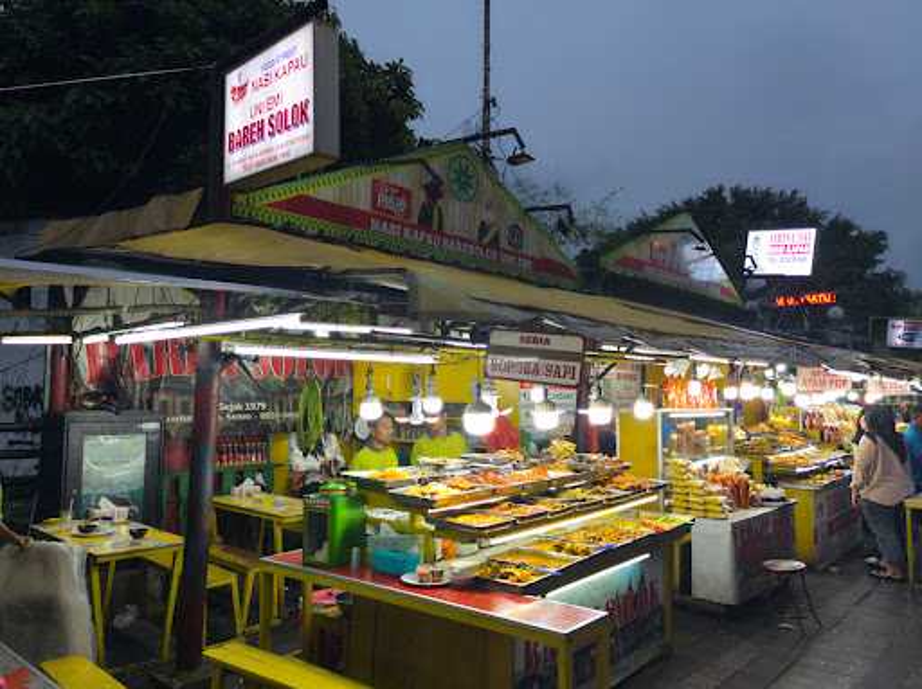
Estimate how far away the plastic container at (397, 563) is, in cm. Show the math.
Edge pixels: (369, 560), (419, 564)
Actual size: about 38.8 cm
Apparent size = sqrt((419 - 369)^2 + (564 - 560)^2) = 50 px
Focal length: about 720 px
Distance = focal length * actual size / apparent size = 720 * 38.8 / 50 = 558.7 cm
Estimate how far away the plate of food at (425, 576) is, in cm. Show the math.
Edge pixels: (400, 576), (450, 576)
Actual size: about 37.4 cm
Apparent size = 450 - 400 = 50 px
Distance = focal length * actual size / apparent size = 720 * 37.4 / 50 = 538.6 cm
